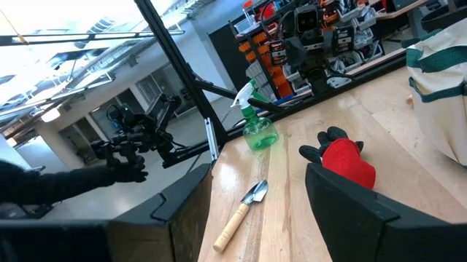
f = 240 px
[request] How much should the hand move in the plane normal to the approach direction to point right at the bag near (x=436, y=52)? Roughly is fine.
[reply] right 207 mm and up 48 mm
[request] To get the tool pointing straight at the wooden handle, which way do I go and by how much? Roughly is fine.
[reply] left 29 mm and down 230 mm
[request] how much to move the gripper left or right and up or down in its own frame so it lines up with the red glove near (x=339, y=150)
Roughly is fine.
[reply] right 137 mm and down 85 mm
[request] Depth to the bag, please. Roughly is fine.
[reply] 252 mm
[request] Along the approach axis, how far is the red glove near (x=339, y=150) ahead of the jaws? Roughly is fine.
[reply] 206 mm
